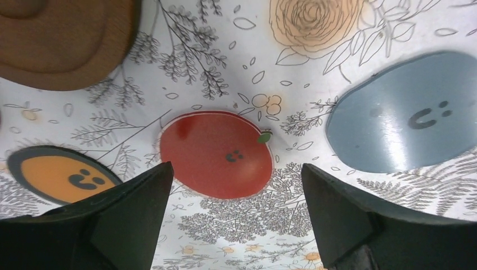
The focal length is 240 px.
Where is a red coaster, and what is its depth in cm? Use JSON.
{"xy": [223, 161], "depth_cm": 17.0}
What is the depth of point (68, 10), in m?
0.102
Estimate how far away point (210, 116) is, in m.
0.144
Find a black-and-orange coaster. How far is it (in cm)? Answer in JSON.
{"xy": [58, 174], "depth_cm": 19.0}
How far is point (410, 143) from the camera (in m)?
0.148
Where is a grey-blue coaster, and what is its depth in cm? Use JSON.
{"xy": [401, 126], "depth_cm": 14.0}
